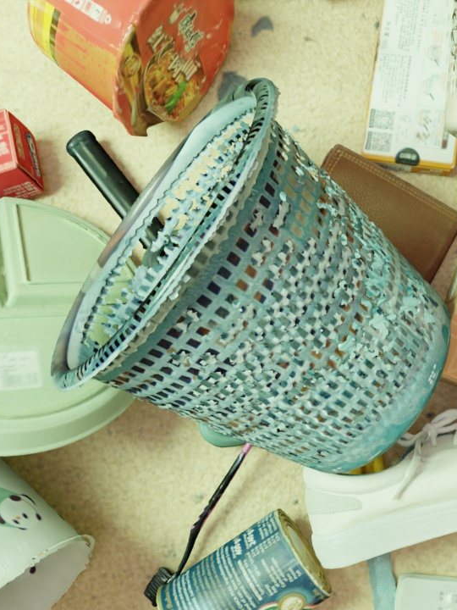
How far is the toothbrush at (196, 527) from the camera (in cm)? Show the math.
Edge pixels: (251, 447), (147, 598)
Real span parallel to the image plane ≈ 14.2 cm
Apparent span = sqrt((251 - 147)^2 + (598 - 447)^2) = 183 px
Focal length ≈ 780 px
Distance from the camera = focal length * real span / apparent span = 780 * 14.2 / 183 = 60.5 cm
